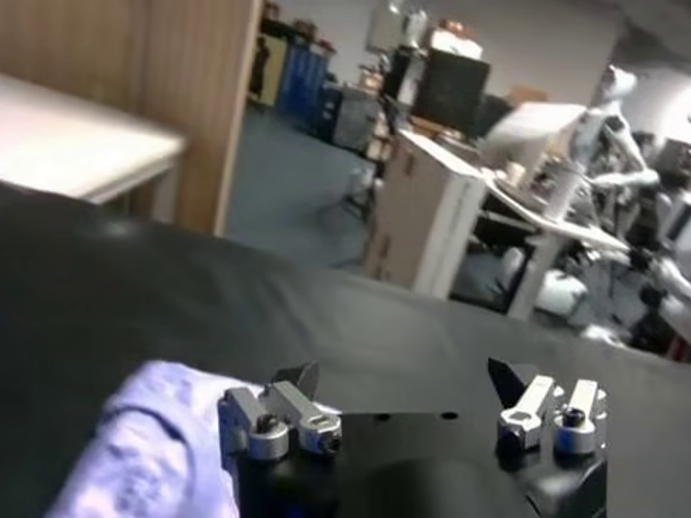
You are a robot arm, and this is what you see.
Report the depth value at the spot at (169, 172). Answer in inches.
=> Maybe 44.4 in.
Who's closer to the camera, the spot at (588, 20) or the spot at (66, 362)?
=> It's the spot at (66, 362).
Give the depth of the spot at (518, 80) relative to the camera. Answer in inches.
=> Maybe 262.3 in.
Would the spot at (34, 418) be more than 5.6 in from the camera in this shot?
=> yes
